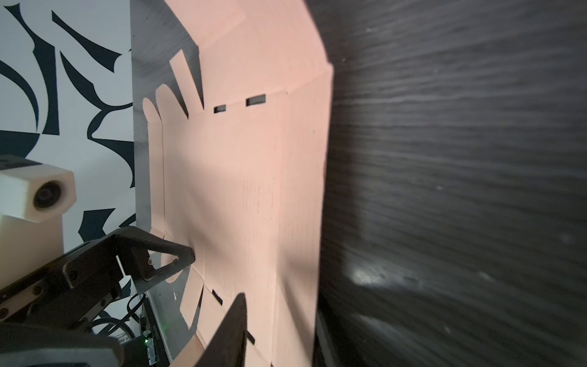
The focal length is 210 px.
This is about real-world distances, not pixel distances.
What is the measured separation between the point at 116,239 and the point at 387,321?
0.242m

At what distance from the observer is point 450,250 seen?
0.060 metres

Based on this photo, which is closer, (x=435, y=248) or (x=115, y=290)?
(x=435, y=248)

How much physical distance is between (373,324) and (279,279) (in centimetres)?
4.7

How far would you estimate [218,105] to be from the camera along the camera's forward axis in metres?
0.139

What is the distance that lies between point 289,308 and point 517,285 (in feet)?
0.272

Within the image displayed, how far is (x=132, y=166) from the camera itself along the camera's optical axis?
1.803 feet

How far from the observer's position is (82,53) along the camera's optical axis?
0.444 meters

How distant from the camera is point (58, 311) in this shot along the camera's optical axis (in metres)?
0.154

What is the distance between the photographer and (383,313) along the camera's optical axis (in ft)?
0.246

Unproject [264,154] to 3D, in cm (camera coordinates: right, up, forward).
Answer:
(-0.8, 1.5, 10.4)

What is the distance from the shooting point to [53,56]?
419 mm

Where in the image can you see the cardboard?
(298, 222)

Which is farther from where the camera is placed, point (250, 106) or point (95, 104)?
point (95, 104)

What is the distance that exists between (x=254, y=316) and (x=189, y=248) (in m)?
0.116

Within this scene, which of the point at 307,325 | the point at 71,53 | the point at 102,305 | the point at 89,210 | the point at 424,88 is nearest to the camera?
the point at 424,88

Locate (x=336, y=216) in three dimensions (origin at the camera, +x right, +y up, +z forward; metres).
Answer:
(0.024, -0.012, 0.088)

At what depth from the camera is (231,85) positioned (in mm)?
123
